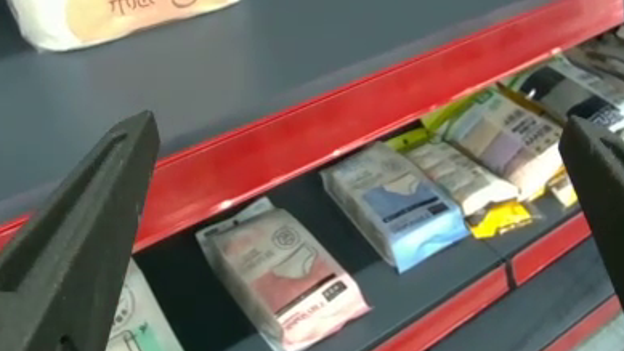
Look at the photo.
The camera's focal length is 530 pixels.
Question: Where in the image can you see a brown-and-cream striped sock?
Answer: I can't see the brown-and-cream striped sock here.

Question: Where in the image do you see a pale blue sachet, and how far from the camera (in meters)?
Answer: (397, 205), 0.738 m

Question: Give me the range from the camera to the spot at (271, 98). [meters]
Answer: 0.308 m

Question: Where in the image can you see a pink sachet?
Answer: (284, 279)

Question: Is the spot at (308, 111) less than 0.2 m from the camera?
Answer: no

Question: Does this frame include the shelf?
Answer: yes

